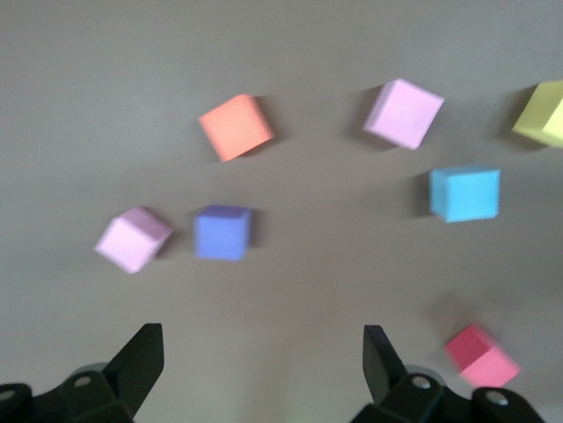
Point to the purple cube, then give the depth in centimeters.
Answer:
(220,233), 45.7 centimeters

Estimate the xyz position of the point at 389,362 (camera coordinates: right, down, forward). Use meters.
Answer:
(0.037, 0.051, 0.118)

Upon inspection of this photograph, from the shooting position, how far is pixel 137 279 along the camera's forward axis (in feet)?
1.805

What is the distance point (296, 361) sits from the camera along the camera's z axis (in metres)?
0.580

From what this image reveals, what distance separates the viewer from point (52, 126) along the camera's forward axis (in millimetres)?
487

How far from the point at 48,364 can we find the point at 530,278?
2.692ft

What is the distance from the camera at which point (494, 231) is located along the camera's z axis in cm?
50.1

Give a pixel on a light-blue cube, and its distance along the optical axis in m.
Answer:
(464, 193), 0.425 m

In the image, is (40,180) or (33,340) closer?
(40,180)

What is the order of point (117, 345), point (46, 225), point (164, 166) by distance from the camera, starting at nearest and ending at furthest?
point (164, 166)
point (46, 225)
point (117, 345)

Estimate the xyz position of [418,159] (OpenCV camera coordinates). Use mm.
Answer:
(188, -79, 478)

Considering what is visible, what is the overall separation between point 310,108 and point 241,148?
11.7 centimetres

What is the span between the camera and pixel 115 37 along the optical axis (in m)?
0.451

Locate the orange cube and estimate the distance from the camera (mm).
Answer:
[234, 127], 417 mm

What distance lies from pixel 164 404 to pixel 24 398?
61.6 cm

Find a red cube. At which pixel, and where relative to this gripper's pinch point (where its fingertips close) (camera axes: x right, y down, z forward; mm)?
(482,355), offset (298, 141, 326)

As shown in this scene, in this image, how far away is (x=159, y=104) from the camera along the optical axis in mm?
473

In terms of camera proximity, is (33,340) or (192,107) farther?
(33,340)

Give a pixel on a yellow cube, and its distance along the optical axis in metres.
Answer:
(544, 113), 0.407 metres

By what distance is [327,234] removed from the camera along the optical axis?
0.514 m

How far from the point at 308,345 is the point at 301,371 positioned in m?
0.055

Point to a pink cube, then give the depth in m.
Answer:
[132,240], 0.467 m

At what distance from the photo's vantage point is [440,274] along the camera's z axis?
0.524 meters
